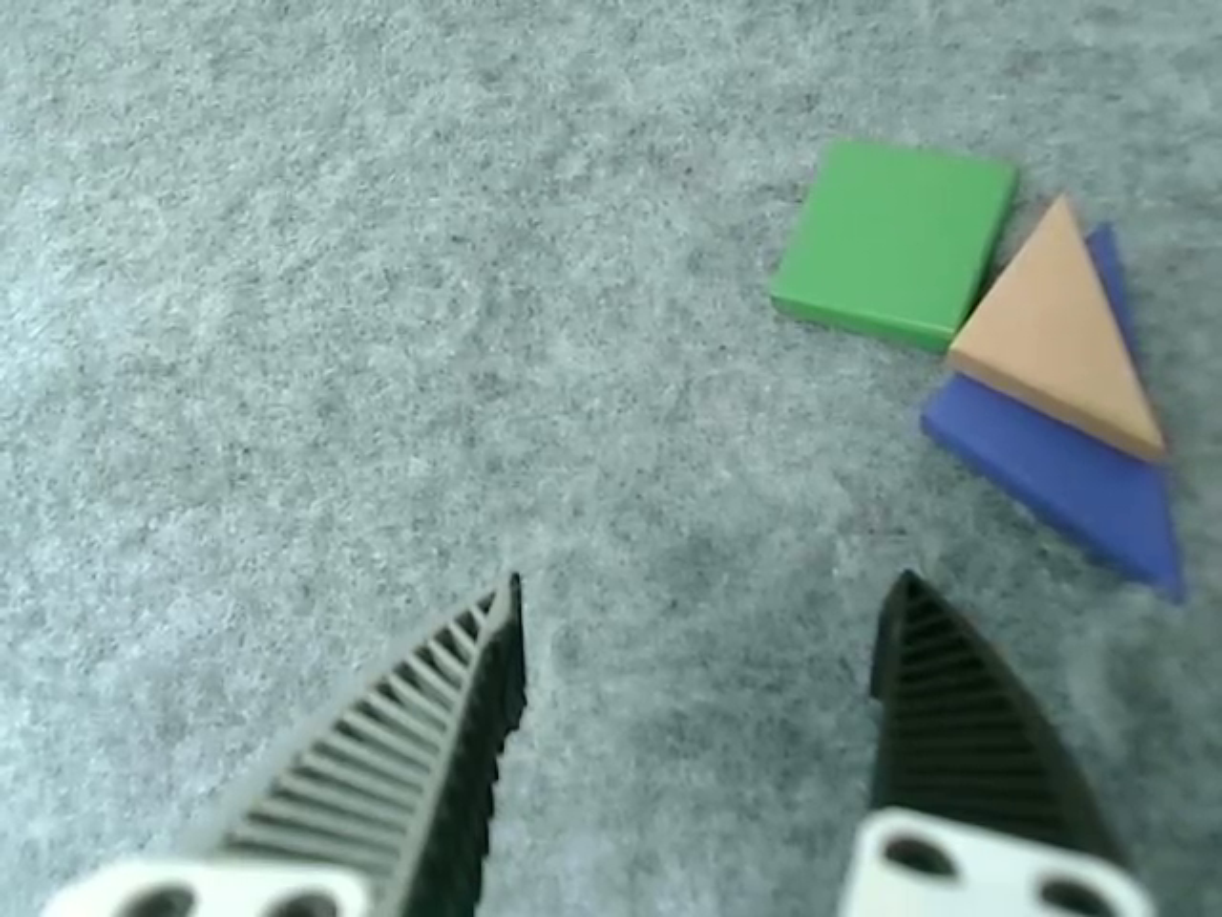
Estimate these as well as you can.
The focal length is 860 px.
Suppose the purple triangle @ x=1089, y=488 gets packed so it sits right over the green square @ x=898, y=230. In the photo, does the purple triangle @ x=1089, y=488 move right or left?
left
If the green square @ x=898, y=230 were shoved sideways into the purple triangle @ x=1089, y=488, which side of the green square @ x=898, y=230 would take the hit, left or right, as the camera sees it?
right
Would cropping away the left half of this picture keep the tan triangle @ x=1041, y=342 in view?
yes
